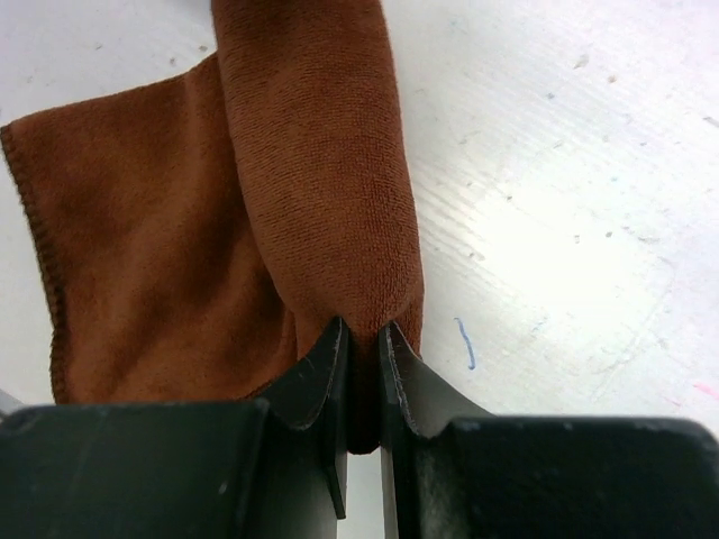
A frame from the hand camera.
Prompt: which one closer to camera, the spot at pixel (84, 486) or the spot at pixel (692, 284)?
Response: the spot at pixel (84, 486)

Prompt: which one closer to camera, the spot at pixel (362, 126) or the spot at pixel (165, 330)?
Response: the spot at pixel (362, 126)

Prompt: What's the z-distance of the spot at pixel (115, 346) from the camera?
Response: 18.6 centimeters

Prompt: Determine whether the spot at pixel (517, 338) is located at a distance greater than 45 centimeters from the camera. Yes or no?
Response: no

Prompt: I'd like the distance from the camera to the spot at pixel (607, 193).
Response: 19.2 centimeters

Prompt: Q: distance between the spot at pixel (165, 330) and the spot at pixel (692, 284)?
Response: 22.8 centimeters

